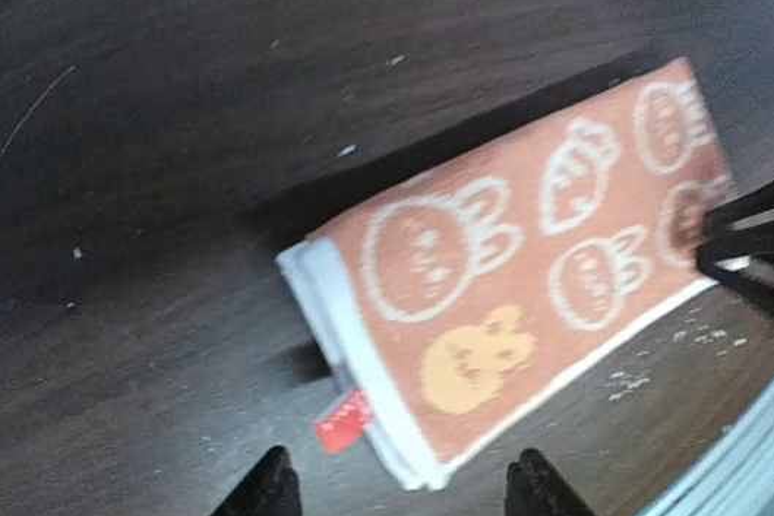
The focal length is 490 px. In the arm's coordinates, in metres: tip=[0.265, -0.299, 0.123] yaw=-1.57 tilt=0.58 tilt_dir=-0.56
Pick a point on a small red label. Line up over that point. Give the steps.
Small red label: at (343, 426)
Spot straight below the gripper: (313, 356)
Error right in the picture ≈ 0.009 m
Error up in the picture ≈ -0.026 m
Picture right, in the arm's axes = (cos(yaw), sin(yaw)) = (cos(-1.57), sin(-1.57)) = (0.001, -1.000)
Picture up, in the arm's axes = (-sin(yaw), cos(yaw)) = (1.000, 0.001)
Move = error right * picture right + error up * picture up = 0.009 * (0.001, -1.000) + (-0.026) * (1.000, 0.001) = (-0.026, -0.009) m
Goal = tip + move = (0.265, -0.299) + (-0.026, -0.009) = (0.239, -0.308) m
Distance to move = sqrt((-0.026)^2 + (-0.009)^2) = 0.028 m
Lined up before moving (within 0.02 m)? 0.028 >= 0.02, so no
